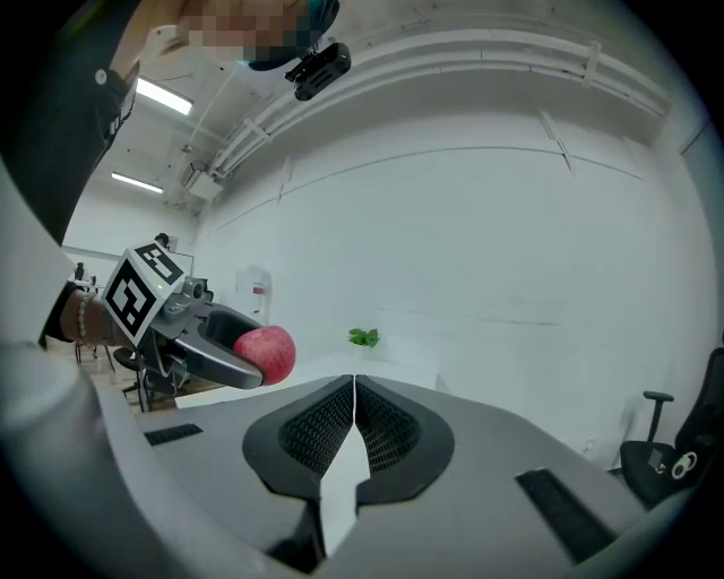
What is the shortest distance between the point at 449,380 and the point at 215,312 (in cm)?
97.4

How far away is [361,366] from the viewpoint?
2.705 ft

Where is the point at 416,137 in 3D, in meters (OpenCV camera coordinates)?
(0.391, -1.089, 0.949)

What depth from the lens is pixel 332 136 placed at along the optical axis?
1321 mm

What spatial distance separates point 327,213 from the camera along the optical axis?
1.22 metres

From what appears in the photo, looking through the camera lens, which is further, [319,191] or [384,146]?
[319,191]

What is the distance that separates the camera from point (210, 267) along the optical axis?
231.3 cm

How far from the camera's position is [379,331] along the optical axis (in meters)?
0.97

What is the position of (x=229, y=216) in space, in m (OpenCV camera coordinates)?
(-2.062, -1.143, 2.144)

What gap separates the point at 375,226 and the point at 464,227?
52.1cm

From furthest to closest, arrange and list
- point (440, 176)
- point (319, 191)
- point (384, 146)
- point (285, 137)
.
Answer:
point (285, 137), point (319, 191), point (384, 146), point (440, 176)

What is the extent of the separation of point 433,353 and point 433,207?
805 millimetres

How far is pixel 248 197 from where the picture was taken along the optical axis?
1.91 metres

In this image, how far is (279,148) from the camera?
5.667 feet

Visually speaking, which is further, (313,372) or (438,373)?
(438,373)

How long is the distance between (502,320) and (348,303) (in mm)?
856

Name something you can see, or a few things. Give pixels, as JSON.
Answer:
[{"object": "apple", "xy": [267, 351]}]

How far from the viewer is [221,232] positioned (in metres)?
2.23
